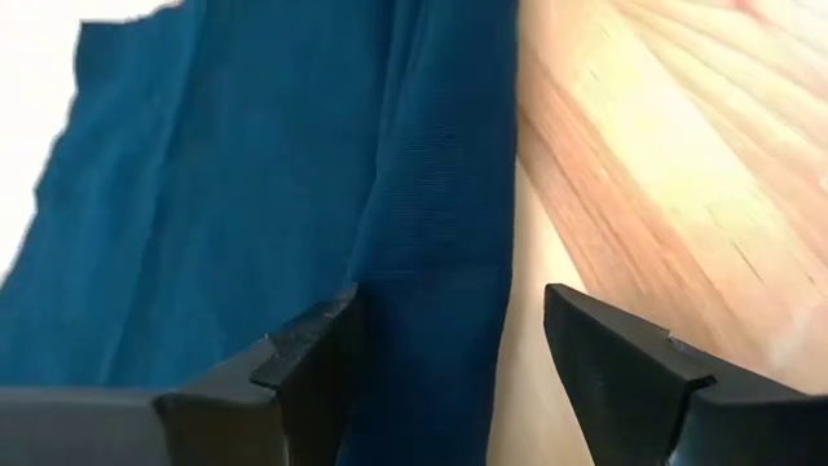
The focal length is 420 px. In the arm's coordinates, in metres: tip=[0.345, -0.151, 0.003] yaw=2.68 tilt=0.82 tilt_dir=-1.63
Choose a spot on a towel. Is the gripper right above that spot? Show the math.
Towel: at (260, 196)
Going straight down, the gripper lands at: (466, 319)
Gap right in the image ≈ -0.087 m
Gap up in the image ≈ 0.058 m
Image right, in the arm's axes = (cos(yaw), sin(yaw)) = (cos(2.68), sin(2.68)) = (-0.895, 0.445)
Image up, in the arm's axes = (-sin(yaw), cos(yaw)) = (-0.445, -0.895)
Move = gap right · image right + gap up · image up = -0.087 · (-0.895, 0.445) + 0.058 · (-0.445, -0.895) = (0.052, -0.091) m
Goal = tip + move = (0.345, -0.151) + (0.052, -0.091) = (0.397, -0.242) m
Length of the move = √(0.052² + (-0.091)²) = 0.105 m
Lined up (within 0.02 m)? 0.105 ≥ 0.02, so no
